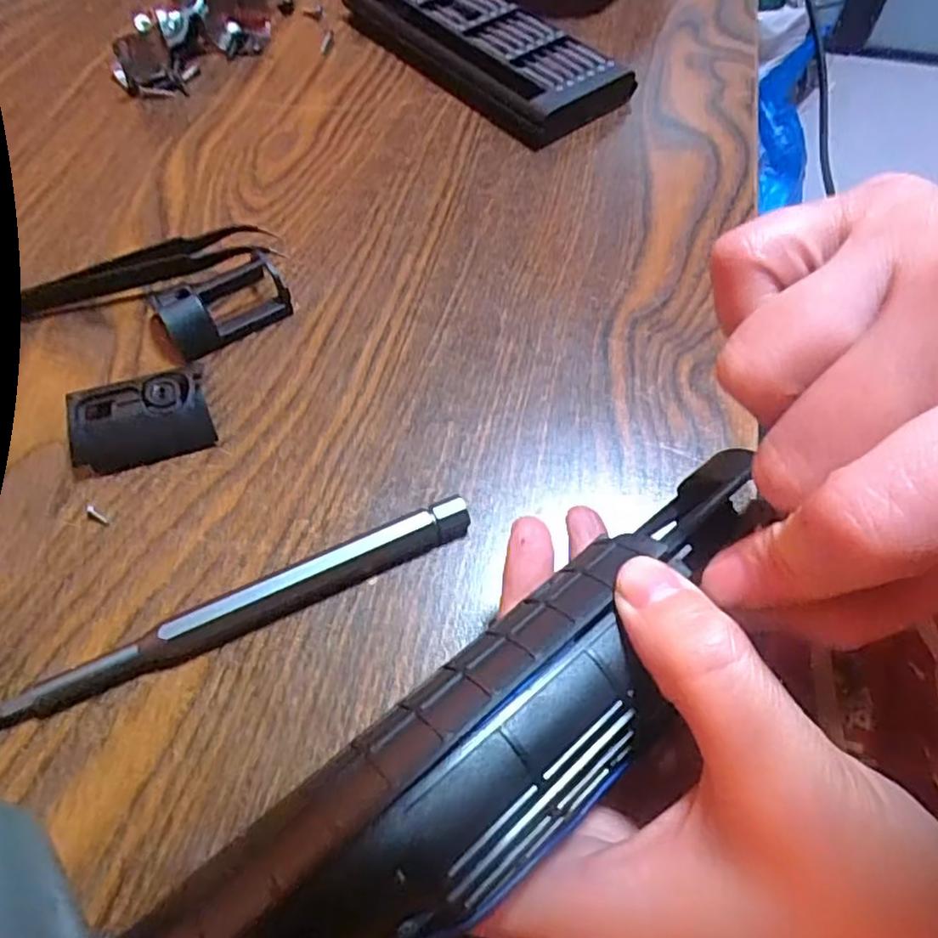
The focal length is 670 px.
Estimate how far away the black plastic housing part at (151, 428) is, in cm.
21.7
